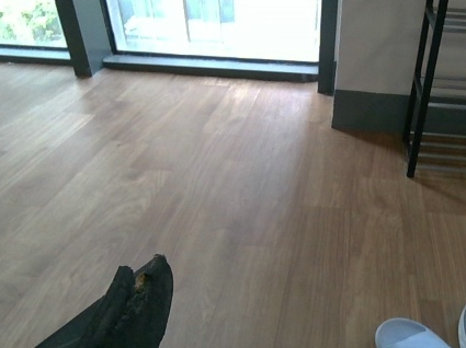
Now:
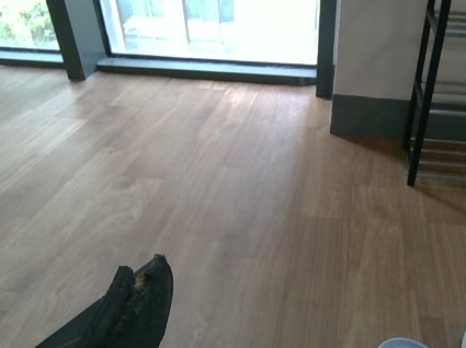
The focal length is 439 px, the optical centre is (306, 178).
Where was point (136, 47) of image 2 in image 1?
[137, 47]
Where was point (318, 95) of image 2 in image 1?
[320, 91]
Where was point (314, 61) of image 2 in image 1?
[315, 58]
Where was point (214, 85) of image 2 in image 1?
[218, 82]
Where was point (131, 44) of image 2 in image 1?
[132, 44]
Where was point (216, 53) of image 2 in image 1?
[216, 53]
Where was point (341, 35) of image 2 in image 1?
[341, 35]
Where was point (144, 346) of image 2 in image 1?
on the gripper
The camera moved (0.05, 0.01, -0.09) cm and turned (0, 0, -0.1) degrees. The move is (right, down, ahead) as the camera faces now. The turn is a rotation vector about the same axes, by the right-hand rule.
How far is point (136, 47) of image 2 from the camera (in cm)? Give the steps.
In image 1: (137, 47)
Lens distortion: small
Without the rotation = (137, 47) rotated by (0, 0, 0.1) degrees = (137, 47)
Shift in x = 137 - 136 = 1 px, too small to triangulate
Depth by eye ≈ 170.2 cm
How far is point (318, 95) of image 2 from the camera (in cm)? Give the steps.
In image 1: (320, 91)
Lens distortion: small
Without the rotation = (320, 91) rotated by (0, 0, 0.1) degrees = (320, 91)
Shift in y = 91 - 95 = -4 px, too small to triangulate
Depth by eye ≈ 139.4 cm
